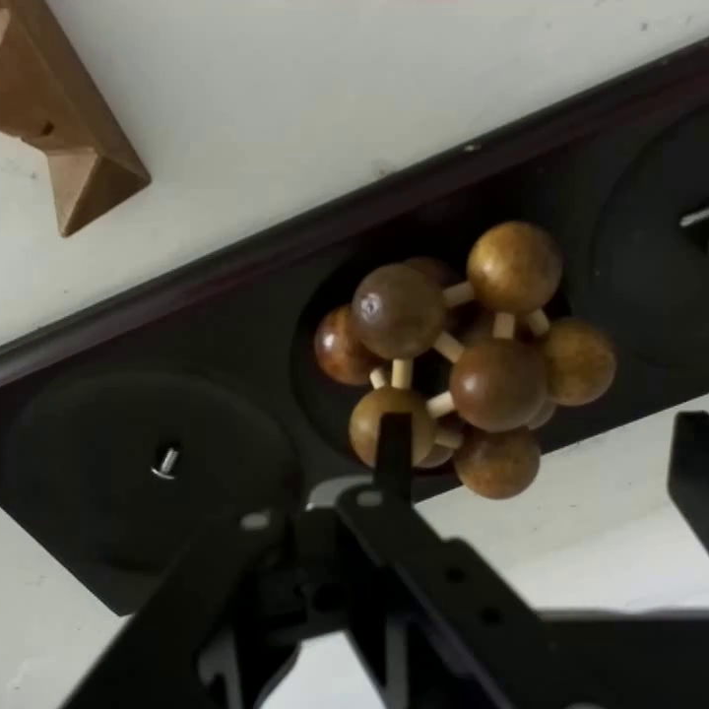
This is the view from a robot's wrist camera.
To grasp the wooden ball located at column 497, row 385, the gripper must open about 2.4 cm.
The wooden ball located at column 497, row 385 and the white windowsill located at column 252, row 107 are 9.4 cm apart.
Out of the dark rectangular board located at column 175, row 325 and the wooden ball located at column 497, row 385, the one further from the camera is the dark rectangular board.
Looking through the camera, the white windowsill located at column 252, row 107 is about 18.4 cm away.
